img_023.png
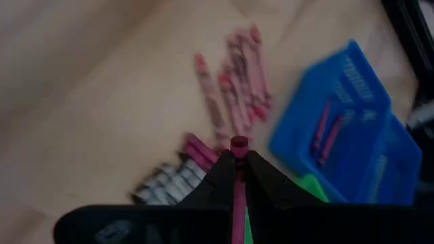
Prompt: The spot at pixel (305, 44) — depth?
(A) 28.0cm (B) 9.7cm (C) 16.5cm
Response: A

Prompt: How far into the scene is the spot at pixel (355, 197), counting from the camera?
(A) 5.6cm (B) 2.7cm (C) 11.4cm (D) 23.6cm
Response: D

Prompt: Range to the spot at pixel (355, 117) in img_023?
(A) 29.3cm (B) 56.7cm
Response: A

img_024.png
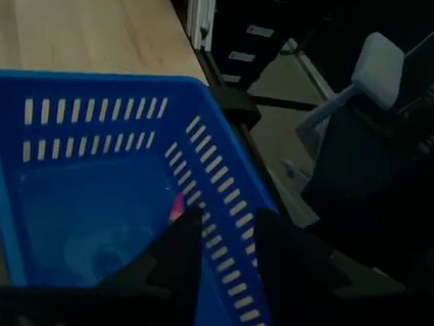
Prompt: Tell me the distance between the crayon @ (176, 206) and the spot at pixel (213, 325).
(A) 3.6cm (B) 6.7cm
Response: B

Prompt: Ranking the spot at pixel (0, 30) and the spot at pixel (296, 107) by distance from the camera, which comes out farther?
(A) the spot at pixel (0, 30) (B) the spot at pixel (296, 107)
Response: B

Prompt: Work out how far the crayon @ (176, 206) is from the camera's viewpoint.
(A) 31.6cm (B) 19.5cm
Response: B

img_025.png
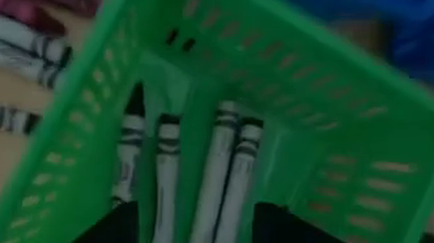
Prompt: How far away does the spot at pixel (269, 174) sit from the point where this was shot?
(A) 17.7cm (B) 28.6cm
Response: A

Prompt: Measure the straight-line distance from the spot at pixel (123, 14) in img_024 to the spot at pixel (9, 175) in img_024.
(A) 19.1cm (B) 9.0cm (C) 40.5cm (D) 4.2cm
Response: A

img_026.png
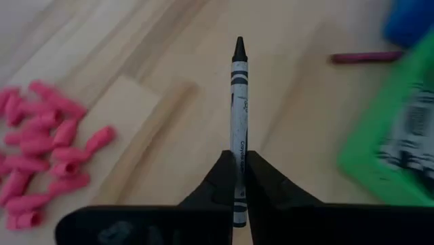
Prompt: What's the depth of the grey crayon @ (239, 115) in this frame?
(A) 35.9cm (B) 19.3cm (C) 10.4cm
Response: C

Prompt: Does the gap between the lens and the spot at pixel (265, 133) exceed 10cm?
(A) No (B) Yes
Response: B

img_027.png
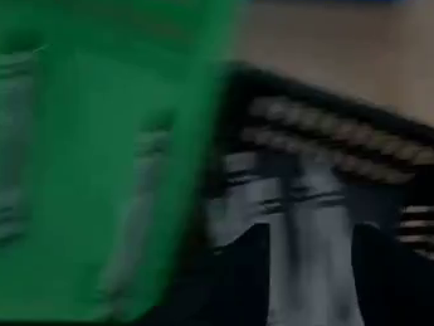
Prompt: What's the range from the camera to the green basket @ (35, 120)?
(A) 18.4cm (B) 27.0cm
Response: A

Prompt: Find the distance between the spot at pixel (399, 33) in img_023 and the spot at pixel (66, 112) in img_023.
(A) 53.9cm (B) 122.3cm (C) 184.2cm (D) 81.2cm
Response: A

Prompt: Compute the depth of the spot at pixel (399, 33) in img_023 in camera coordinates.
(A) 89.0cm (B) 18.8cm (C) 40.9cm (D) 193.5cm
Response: C

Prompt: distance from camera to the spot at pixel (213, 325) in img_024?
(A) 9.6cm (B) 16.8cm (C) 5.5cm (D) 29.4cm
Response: B

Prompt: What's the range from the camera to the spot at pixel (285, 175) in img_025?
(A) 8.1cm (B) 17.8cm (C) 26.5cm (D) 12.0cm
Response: B

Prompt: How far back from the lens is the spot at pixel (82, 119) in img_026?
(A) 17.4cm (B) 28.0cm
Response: A

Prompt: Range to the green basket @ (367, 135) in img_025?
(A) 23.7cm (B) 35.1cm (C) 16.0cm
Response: C

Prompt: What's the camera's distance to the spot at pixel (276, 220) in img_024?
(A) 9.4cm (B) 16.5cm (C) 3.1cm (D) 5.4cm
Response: A

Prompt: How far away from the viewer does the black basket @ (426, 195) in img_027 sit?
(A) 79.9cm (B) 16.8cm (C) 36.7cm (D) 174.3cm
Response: B

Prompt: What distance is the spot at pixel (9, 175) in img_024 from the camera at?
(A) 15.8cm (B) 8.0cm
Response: A

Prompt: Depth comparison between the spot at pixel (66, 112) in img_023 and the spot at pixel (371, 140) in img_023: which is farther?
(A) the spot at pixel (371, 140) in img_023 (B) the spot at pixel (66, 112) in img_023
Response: A

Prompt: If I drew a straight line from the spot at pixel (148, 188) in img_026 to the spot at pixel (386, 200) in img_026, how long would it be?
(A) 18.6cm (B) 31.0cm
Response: A

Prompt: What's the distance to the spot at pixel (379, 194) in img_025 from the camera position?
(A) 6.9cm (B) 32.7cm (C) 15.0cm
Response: C

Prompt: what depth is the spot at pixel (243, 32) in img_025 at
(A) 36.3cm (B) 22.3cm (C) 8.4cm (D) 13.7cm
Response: D

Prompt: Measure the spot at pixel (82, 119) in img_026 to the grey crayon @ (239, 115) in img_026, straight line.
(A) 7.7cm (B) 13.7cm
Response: B

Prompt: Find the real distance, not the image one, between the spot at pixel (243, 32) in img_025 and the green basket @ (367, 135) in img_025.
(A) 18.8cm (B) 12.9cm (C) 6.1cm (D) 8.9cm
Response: C

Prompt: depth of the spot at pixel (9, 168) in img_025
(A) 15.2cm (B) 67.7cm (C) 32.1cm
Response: A

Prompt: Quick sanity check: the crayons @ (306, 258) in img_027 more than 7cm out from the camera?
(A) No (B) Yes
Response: B

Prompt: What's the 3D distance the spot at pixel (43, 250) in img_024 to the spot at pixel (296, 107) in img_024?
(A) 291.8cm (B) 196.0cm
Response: B

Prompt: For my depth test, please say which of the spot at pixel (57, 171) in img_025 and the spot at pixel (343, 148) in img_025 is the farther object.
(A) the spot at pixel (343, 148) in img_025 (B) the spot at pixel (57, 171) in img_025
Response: A

